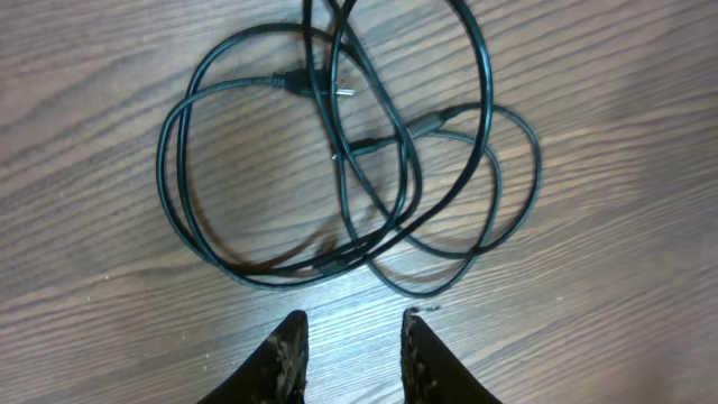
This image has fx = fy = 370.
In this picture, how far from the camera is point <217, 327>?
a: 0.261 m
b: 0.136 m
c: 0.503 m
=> a
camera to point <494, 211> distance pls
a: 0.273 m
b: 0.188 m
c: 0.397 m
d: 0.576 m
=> a
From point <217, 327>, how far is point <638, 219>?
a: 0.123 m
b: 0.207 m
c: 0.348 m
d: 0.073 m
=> c
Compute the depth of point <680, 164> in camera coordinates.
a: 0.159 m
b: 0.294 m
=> b
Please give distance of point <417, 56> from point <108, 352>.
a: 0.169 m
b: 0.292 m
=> b
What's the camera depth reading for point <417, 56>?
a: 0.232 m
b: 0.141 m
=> a
